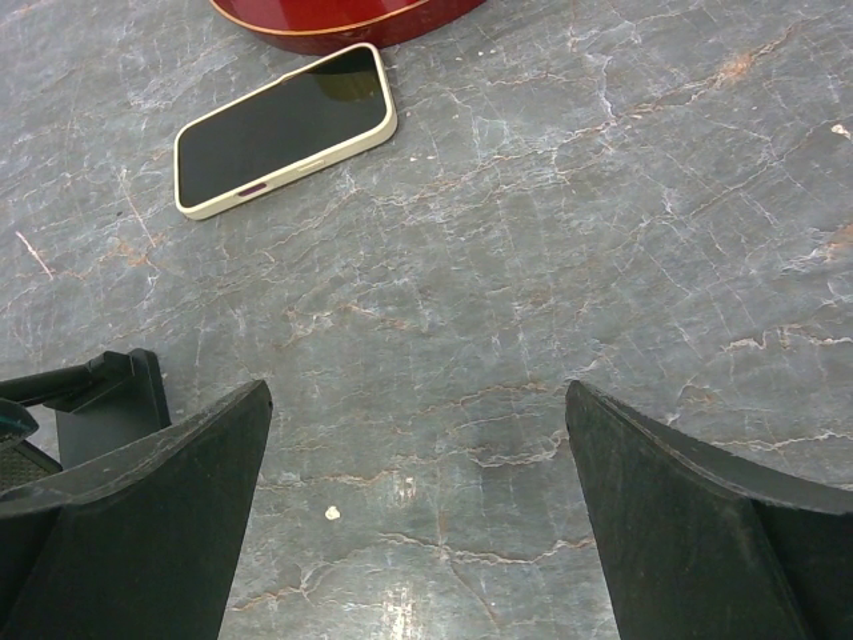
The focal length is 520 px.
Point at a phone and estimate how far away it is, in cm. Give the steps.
Position in the image: (324, 112)
Opposite edges: (174, 176), (388, 85)
Size in the image = √((388 - 174)² + (176 - 85)²) = 233 px
Physical size ≈ 15.1 cm
Depth = focal length · physical size / size in the image = 520 · 15.1 / 233 = 33.7 cm
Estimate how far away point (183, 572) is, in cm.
9.6
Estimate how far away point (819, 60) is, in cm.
24.2
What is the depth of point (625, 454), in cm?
10.7
